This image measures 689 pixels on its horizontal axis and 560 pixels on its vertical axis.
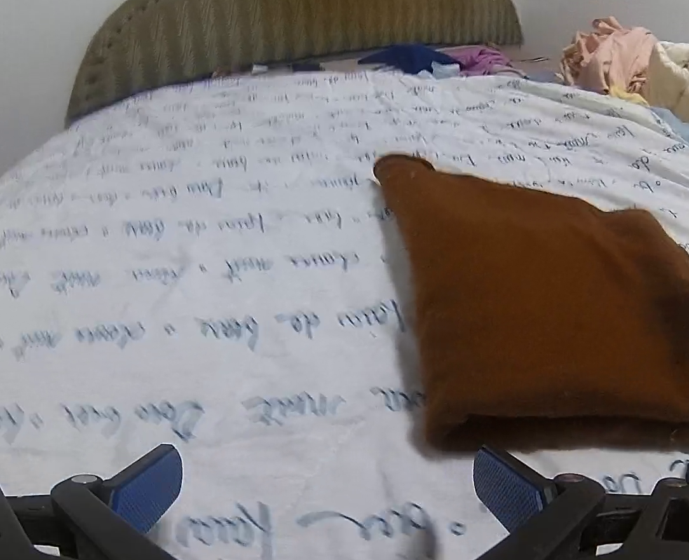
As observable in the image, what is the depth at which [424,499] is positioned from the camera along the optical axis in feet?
0.57

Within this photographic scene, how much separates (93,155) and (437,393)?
527 millimetres

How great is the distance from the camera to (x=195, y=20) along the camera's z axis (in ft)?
3.85

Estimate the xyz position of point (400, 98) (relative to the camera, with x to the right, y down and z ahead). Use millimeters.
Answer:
(88, -285, 702)

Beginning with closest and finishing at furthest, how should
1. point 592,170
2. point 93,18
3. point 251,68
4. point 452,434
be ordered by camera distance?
point 452,434 → point 592,170 → point 93,18 → point 251,68

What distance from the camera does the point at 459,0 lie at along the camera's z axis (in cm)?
180.1

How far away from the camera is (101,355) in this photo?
249 mm

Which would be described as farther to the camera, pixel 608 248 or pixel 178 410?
pixel 608 248

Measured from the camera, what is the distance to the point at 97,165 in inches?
19.12

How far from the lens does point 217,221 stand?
15.02 inches

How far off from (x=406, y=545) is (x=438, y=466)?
0.04 m

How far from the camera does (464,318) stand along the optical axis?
0.725ft

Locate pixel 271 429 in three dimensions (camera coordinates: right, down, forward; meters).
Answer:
(-0.033, 0.067, 0.205)

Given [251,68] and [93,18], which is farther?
[251,68]

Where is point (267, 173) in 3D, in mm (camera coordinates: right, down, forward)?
(-75, -106, 459)

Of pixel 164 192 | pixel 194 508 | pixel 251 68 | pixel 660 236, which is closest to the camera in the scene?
pixel 194 508

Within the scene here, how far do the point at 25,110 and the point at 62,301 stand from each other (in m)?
1.07

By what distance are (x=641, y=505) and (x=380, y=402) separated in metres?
0.15

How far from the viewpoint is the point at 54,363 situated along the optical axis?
0.24 m

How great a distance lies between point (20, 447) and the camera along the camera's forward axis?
0.619 feet

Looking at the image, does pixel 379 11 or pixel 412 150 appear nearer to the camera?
pixel 412 150

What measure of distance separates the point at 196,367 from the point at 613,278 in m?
0.25

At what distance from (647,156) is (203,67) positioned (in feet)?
3.88
